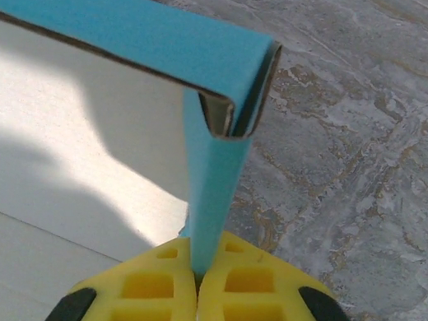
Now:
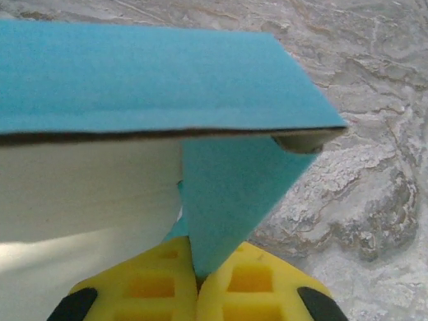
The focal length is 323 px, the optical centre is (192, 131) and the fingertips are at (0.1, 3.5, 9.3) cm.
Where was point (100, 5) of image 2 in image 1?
[293, 37]
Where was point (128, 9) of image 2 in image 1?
[319, 46]
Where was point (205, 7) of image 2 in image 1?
[404, 63]
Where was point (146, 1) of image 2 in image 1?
[341, 43]
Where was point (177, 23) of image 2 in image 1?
[364, 71]
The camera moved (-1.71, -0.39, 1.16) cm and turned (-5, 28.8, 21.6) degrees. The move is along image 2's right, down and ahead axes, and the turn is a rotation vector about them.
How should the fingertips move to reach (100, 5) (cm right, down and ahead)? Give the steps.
In image 1: (293, 37)
Lens distortion: small, but there's too little parallax to triangulate reliably
Depth by eye ≈ 27.5 cm
Right of the camera ≈ -8.0 cm
Down from the camera ≈ -10.8 cm
Offset = (right, down, depth) - fingertips = (-8.0, -10.8, 27.5) - (0.1, 3.5, 9.3) = (-8.1, -14.3, 18.2) cm
Would the fingertips close on that exact spot? no
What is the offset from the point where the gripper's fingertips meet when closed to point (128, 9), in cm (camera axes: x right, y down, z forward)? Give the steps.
In image 1: (319, 46)
Lens distortion: small, but there's too little parallax to triangulate reliably
Depth by eye ≈ 28.2 cm
Right of the camera = (x - centre x) · depth / focal length = (128 - 192) · 28.2 / 323 = -5.6 cm
Down from the camera = (y - centre y) · depth / focal length = (9 - 131) · 28.2 / 323 = -10.7 cm
Offset = (right, down, depth) - fingertips = (-5.6, -10.7, 28.2) - (0.1, 3.5, 9.3) = (-5.7, -14.2, 18.9) cm
Would the fingertips close on that exact spot? no
